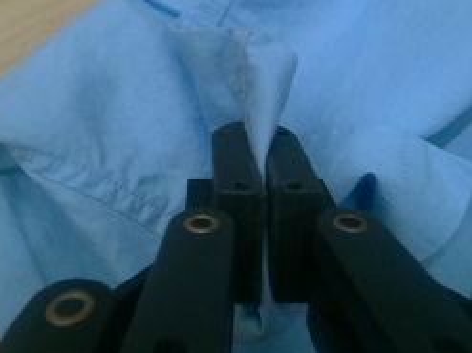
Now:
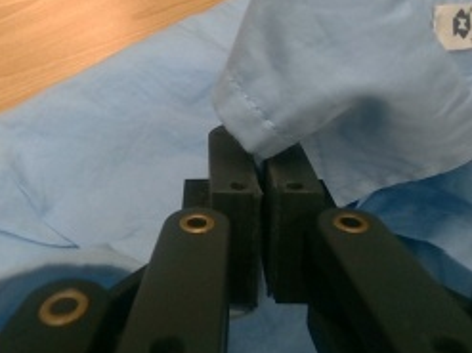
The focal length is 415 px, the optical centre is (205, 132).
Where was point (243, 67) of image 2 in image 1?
moved
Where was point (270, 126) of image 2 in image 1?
moved
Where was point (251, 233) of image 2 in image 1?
on the gripper
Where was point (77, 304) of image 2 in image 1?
on the gripper
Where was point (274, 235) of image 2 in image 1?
on the gripper
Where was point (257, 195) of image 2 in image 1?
on the gripper
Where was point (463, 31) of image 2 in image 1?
out of view
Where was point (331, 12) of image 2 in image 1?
out of view
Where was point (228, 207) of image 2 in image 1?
on the gripper
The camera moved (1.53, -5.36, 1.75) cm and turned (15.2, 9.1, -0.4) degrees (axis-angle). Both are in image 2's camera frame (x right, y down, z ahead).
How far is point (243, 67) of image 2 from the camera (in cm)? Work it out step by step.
In image 1: it moved, so can't triangulate
Depth by eye ~ 9.2 cm
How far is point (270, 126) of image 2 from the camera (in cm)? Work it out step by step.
In image 1: it moved, so can't triangulate
Depth by eye ~ 9.1 cm
